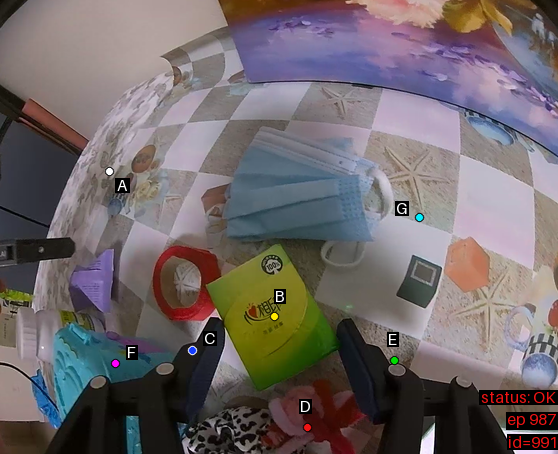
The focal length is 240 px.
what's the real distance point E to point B 7.0 cm
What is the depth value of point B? 10.8 cm
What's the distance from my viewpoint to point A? 29.7 cm
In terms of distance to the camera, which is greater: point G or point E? Point G
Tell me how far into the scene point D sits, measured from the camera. 8.3 cm
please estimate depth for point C 8.1 cm
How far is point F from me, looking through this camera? 8.3 cm
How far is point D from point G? 12.9 cm
